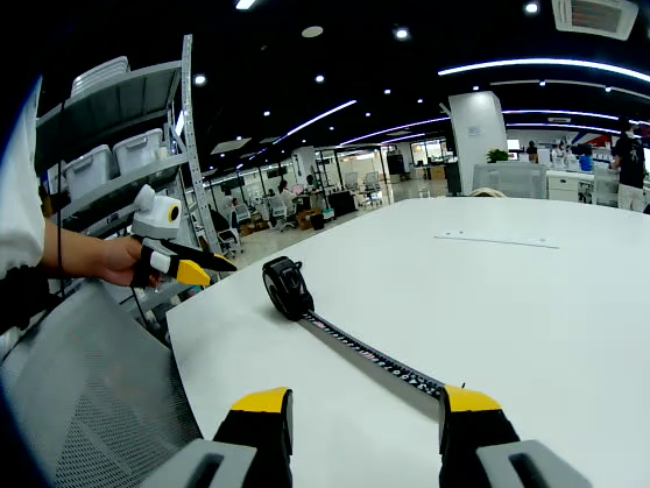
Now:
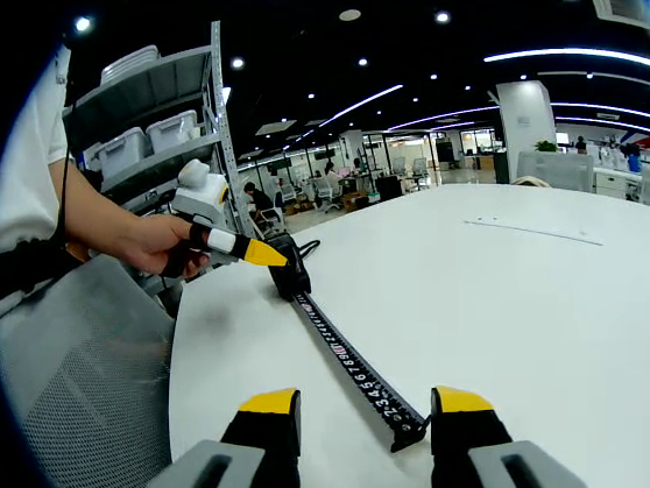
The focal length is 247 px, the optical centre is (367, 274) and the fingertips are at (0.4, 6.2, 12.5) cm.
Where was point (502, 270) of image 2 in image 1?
[478, 277]
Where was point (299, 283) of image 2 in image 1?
[303, 303]
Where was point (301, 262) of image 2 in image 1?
[303, 284]
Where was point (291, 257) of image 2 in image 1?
[297, 280]
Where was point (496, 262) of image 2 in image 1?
[472, 271]
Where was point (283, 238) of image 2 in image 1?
[286, 261]
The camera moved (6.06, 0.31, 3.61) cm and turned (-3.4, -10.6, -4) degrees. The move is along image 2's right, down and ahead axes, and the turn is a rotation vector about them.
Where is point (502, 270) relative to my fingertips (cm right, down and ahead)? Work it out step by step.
In image 1: (478, 277)
Lens distortion: too large to triangulate
Estimated depth ≈ 27.8 cm
Right of the camera ≈ 17.1 cm
Down from the camera ≈ -0.4 cm
From the fingertips = (right, down, depth) - fingertips = (17.1, -0.4, 27.8) - (0.4, 6.2, 12.5) = (16.7, -6.6, 15.3) cm
Between the fingers? no
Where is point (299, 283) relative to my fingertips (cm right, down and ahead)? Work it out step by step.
In image 1: (303, 303)
Lens distortion: small
Without the rotation = (303, 303) rotated by (3.4, 10.6, 4) degrees = (349, 285)
Disparity in x = 349 - 299 = 50 px
Pixels from centre = 349 - 367 = -18 px
Depth = (focal length · move right - pixels from centre · move ahead) / disparity = (247 · 6.06 - (-18) · 3.61) / 50 = (1496.82 - (-64.98)) / 50 = 1561.8 / 50 = 31.2 cm
Right of the camera = (x - centre x) · depth / focal length = (299 - 367) · 31.2 / 247 = -8.6 cm
Down from the camera = (y - centre y) · depth / focal length = (283 - 274) · 31.2 / 247 = 1.1 cm
From the fingertips = (right, down, depth) - fingertips = (-8.6, 1.1, 31.2) - (0.4, 6.2, 12.5) = (-9.0, -5.1, 18.7) cm
Between the fingers? no
